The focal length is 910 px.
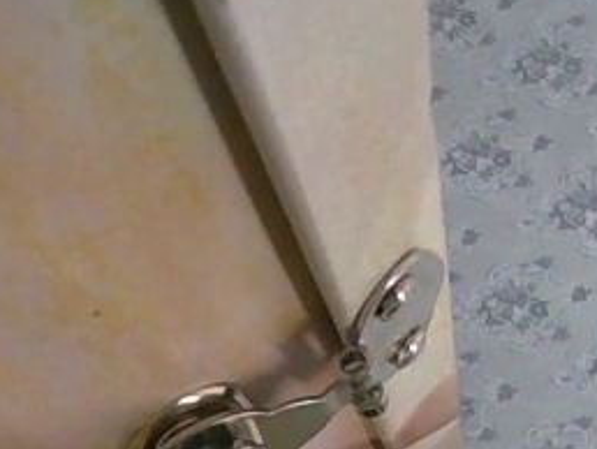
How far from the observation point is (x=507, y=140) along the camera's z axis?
0.700 metres

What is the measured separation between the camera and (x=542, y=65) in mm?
713

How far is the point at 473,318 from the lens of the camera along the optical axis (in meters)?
0.664

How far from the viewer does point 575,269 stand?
2.177ft

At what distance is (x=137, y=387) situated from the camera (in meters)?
0.080

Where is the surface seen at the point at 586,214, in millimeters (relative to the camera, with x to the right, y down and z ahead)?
(206, -6, 674)

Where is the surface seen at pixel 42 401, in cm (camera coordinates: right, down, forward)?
(-2.1, 1.4, 7.2)

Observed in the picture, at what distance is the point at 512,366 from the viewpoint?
650 millimetres

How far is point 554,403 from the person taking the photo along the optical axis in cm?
63.8

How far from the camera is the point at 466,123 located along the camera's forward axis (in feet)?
2.325

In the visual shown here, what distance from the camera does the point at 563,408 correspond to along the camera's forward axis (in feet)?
2.086
